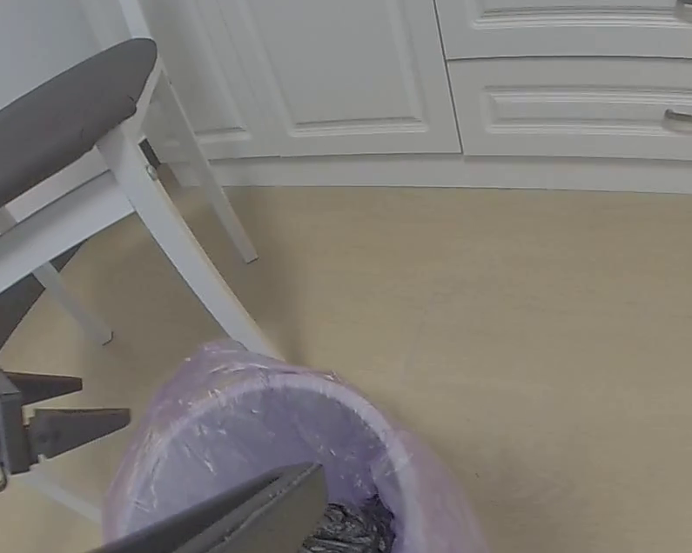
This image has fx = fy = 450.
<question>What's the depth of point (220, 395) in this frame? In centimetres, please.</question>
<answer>36.0 cm</answer>
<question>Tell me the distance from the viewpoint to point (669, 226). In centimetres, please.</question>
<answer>58.6 cm</answer>
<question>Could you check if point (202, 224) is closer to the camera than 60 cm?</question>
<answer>no</answer>
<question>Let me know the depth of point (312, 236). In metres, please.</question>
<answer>0.891 m</answer>
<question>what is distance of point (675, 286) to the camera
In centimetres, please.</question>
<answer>51.2 cm</answer>
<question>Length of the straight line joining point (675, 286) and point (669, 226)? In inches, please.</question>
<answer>5.3 in</answer>
